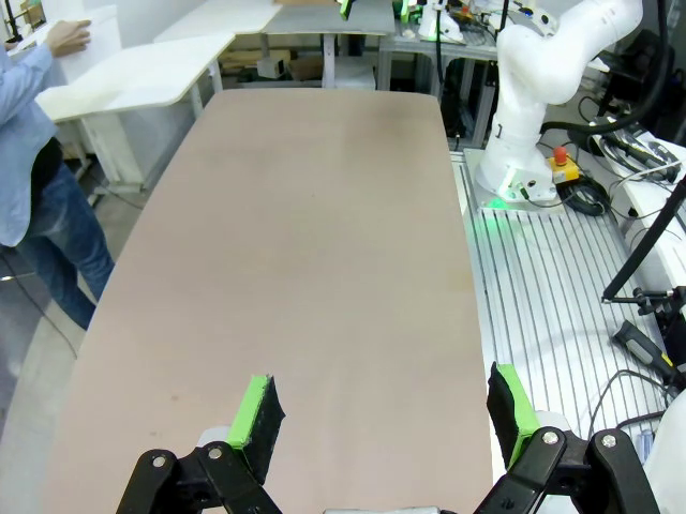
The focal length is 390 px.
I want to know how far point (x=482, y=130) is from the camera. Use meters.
Maybe 2.014 meters.
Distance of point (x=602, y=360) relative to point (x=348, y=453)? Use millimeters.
546 millimeters or so.
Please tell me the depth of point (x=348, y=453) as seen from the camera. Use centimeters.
42.5 centimeters or so.
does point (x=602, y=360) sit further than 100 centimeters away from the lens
No
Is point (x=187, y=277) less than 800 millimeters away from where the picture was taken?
Yes
